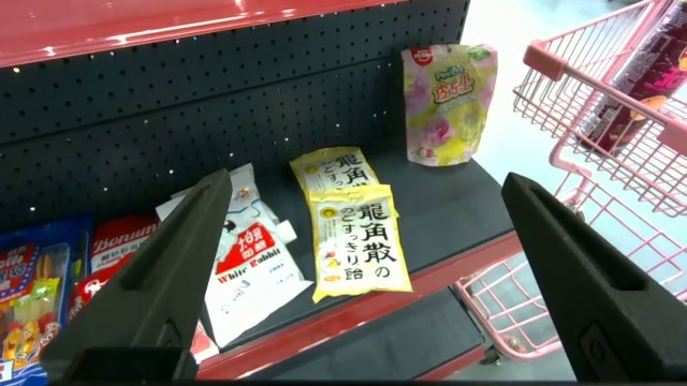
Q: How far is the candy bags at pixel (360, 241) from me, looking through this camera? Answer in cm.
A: 51
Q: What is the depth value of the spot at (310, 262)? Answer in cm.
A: 51
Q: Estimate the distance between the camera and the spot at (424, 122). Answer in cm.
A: 61
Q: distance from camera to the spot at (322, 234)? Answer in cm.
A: 52
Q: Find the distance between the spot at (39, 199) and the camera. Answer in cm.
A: 51
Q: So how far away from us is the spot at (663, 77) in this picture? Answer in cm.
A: 45
